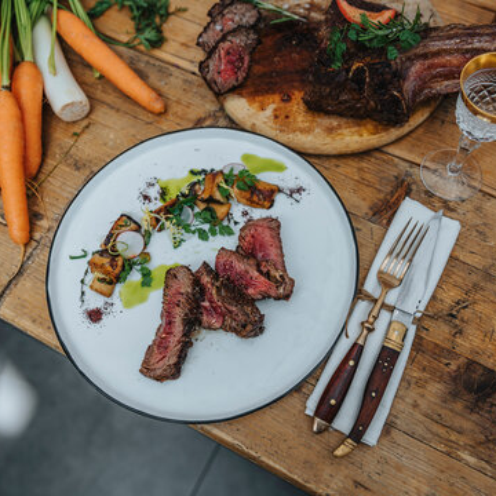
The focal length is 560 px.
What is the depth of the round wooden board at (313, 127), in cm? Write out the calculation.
Edges: (220, 99), (429, 116)
Actual span: about 20.9 cm
Apparent span = sqrt((429 - 220)^2 + (116 - 99)^2) = 210 px
Depth = focal length * actual span / apparent span = 560 * 20.9 / 210 = 55.7 cm
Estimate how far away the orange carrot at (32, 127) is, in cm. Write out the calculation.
Edges: (20, 62), (37, 174)
Actual span: about 11.6 cm
Apparent span = sqrt((37 - 20)^2 + (174 - 62)^2) = 113 px
Depth = focal length * actual span / apparent span = 560 * 11.6 / 113 = 57.5 cm
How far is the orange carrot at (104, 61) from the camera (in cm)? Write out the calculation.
Edges: (56, 13), (163, 113)
Actual span: about 15.5 cm
Apparent span = sqrt((163 - 56)^2 + (113 - 13)^2) = 146 px
Depth = focal length * actual span / apparent span = 560 * 15.5 / 146 = 59.5 cm
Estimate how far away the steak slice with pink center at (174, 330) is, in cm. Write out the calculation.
Edges: (190, 269), (159, 382)
Actual span: about 9.8 cm
Apparent span = sqrt((190 - 159)^2 + (382 - 269)^2) = 117 px
Depth = focal length * actual span / apparent span = 560 * 9.8 / 117 = 46.9 cm
